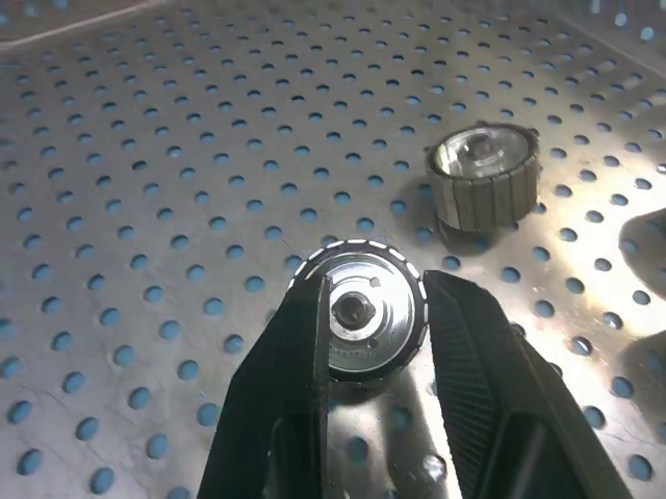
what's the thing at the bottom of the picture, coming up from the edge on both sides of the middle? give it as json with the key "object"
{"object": "gripper fingers"}
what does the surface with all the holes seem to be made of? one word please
metal
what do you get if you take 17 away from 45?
45 minus 17 is 28.
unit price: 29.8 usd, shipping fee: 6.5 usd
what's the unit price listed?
the unit price is 29.8 usd.
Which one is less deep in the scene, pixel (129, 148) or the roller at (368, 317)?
The roller at (368, 317) sits closer.
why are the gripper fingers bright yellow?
they aren't yellow, the gripper fingers are black.
